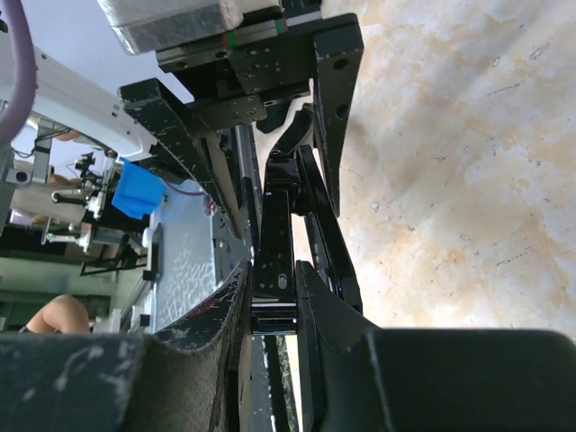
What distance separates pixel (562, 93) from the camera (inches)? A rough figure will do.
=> The camera is 7 in from pixel (562, 93).
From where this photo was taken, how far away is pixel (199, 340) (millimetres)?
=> Its depth is about 69 mm.
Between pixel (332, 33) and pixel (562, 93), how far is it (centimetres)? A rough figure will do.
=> Looks like 14 cm.
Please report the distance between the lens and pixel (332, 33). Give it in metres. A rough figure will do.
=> Close to 0.15 m.
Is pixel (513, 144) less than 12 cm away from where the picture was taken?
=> No.
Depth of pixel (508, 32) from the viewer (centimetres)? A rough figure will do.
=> Looks like 22 cm.
